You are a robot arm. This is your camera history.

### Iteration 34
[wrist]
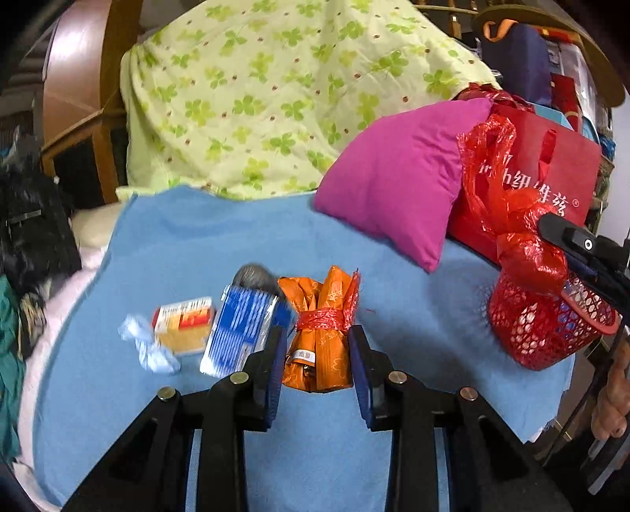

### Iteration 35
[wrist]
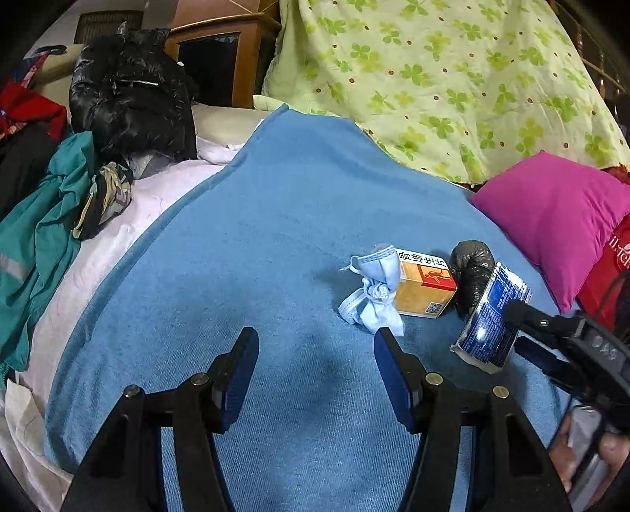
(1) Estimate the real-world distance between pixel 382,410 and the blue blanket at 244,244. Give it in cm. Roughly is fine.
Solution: 21 cm
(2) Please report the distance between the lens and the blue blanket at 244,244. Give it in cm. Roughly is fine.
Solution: 26 cm
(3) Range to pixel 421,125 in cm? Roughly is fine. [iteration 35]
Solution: 70 cm
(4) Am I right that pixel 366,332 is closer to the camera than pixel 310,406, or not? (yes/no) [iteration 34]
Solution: no
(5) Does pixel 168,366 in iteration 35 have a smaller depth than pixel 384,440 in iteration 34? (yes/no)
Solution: yes
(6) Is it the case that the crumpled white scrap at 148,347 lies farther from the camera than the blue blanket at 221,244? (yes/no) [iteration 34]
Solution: no
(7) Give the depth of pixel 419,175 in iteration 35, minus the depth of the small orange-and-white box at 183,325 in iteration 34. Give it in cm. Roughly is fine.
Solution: 30 cm
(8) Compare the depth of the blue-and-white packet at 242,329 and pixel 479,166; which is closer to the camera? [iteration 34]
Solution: pixel 479,166
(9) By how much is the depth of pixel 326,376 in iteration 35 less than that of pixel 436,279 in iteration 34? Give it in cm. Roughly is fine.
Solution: 20 cm
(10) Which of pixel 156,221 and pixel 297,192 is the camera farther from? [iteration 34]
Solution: pixel 297,192
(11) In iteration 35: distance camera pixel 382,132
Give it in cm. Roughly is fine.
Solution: 67 cm
